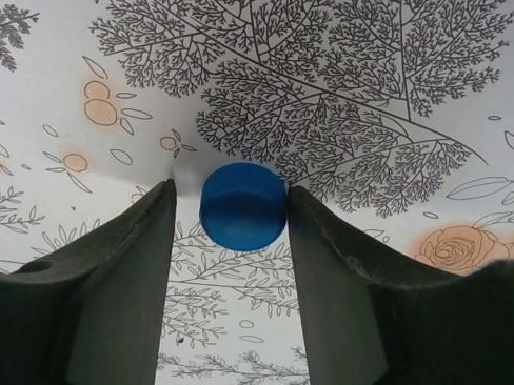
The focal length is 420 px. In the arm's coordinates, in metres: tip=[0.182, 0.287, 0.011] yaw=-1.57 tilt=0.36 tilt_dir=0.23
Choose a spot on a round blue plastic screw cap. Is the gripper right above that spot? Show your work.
Round blue plastic screw cap: at (241, 211)
Going straight down, the gripper lands at: (231, 192)
Gap right in the picture ≈ 0.005 m
Gap up in the picture ≈ 0.000 m
Picture right, in the arm's axes = (cos(yaw), sin(yaw)) = (cos(-1.57), sin(-1.57)) = (0.001, -1.000)
Picture up, in the arm's axes = (-sin(yaw), cos(yaw)) = (1.000, 0.001)
Move = gap right * picture right + gap up * picture up = 0.005 * (0.001, -1.000) + 0.000 * (1.000, 0.001) = (0.000, -0.005) m
Goal = tip + move = (0.182, 0.287) + (0.000, -0.005) = (0.182, 0.282) m
Length of the move = sqrt(0.000^2 + (-0.005)^2) = 0.005 m
Lined up (within 0.02 m)? 0.005 < 0.02, so yes
